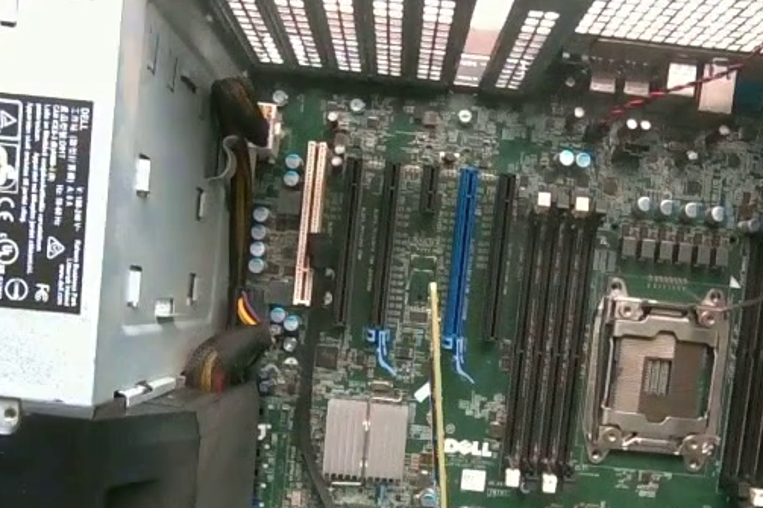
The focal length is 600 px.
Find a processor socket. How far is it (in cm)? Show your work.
Location: (659, 375)
Opposite edges: (648, 450), (664, 302)
Size in pixels = √((664 − 648)² + (450 − 302)²) = 149 px
Physical size ≈ 8.2 cm
Depth = focal length × physical size / size in pixels = 600 × 8.2 / 149 = 33.0 cm
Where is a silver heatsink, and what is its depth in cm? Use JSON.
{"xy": [367, 439], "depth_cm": 32.2}
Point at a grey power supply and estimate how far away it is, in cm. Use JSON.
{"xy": [25, 188], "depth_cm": 17.8}
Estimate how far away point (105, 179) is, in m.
0.179
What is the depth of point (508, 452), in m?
0.328
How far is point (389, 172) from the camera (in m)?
0.314
